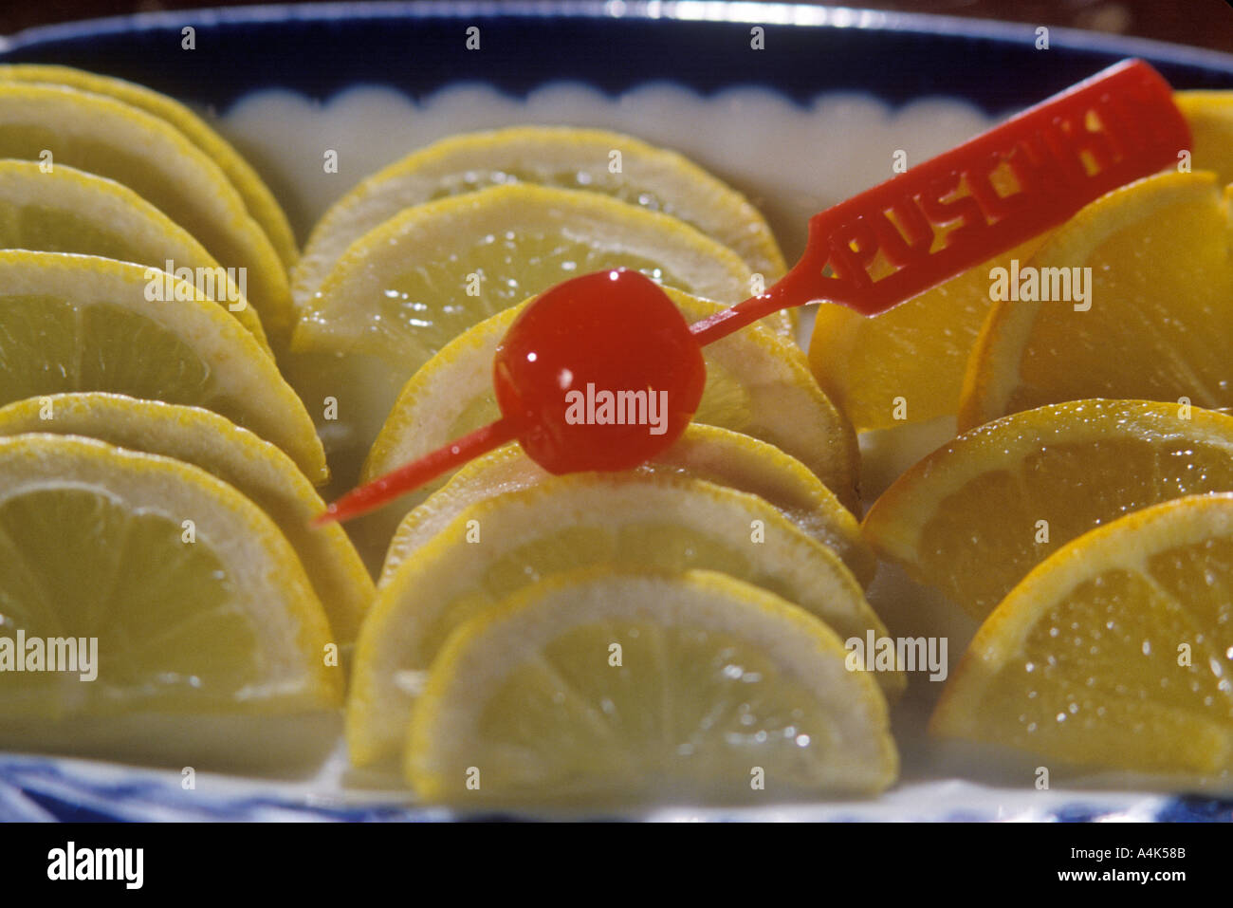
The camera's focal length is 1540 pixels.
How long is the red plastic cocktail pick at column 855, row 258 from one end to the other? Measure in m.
roughly 0.098 m
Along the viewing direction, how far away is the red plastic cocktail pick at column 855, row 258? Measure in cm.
roughly 16.0 cm
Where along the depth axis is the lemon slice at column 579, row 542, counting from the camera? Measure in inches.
roughly 5.6 in
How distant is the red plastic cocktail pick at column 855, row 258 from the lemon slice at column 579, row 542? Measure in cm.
roughly 4.4 cm
